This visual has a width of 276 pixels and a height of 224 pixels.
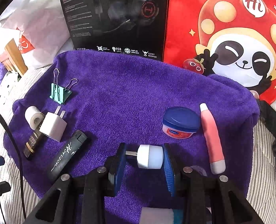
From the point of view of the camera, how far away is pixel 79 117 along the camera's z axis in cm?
15.1

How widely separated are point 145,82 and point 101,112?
0.071 m

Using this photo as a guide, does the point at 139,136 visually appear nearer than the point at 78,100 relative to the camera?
Yes

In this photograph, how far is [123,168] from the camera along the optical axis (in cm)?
9.1

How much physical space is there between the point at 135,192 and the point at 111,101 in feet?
0.377

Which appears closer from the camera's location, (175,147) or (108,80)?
(175,147)

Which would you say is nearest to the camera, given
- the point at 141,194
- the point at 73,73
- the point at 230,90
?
the point at 141,194

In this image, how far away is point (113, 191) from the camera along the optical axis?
64 millimetres

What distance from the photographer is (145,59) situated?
0.506 feet

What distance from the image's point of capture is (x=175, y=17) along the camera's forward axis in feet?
0.379

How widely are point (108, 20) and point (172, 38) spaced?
11.1 cm

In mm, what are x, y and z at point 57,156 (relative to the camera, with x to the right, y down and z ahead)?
(-96, 51, 113)

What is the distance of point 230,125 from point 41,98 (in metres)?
0.295

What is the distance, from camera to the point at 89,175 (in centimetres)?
7.0

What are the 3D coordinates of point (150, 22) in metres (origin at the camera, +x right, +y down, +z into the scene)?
(0.015, -0.132, 0.143)

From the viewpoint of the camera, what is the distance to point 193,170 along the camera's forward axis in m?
0.074

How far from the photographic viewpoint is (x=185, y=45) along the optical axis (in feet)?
0.452

